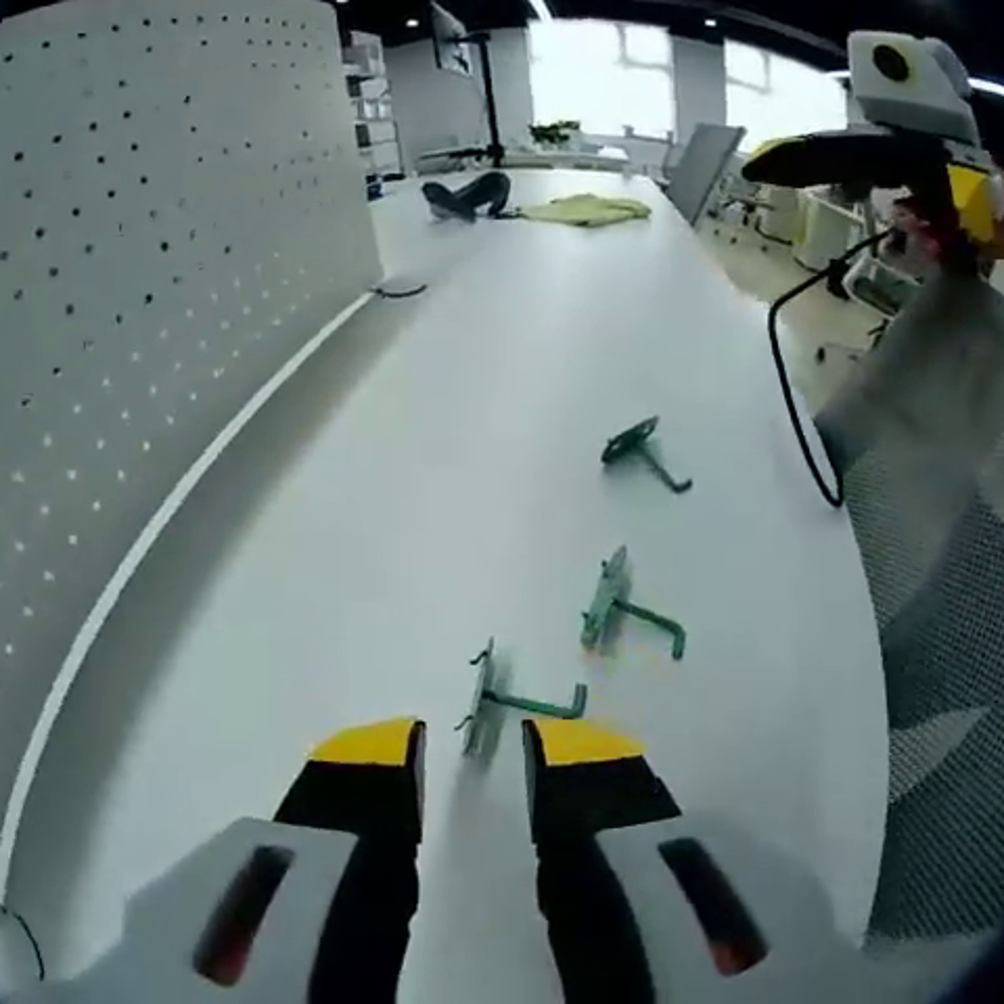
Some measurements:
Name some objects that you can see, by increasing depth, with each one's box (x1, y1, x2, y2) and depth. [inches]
1. green metal hook: [458, 638, 588, 755]; 6.3 in
2. green metal hook: [579, 546, 686, 659]; 6.7 in
3. green metal hook: [602, 416, 692, 494]; 9.1 in
4. yellow-green cloth: [521, 195, 651, 228]; 26.6 in

